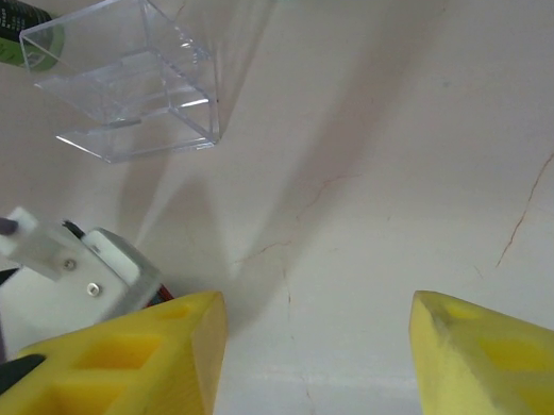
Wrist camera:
<question>Which way is the green bottle at (1, 16) from the fingertips, left or right, and how far? Answer in a sentence.</question>
<answer>For the fingers to line up with the green bottle at (1, 16), the hand should shift 22.5 centimetres to the left.</answer>
<question>How far does the TCP still need to travel forward to reach the level of the green bottle at (1, 16)? Answer in a sentence.</question>
<answer>The approach depth from the fingertips to the green bottle at (1, 16) is about 23.8 centimetres.</answer>
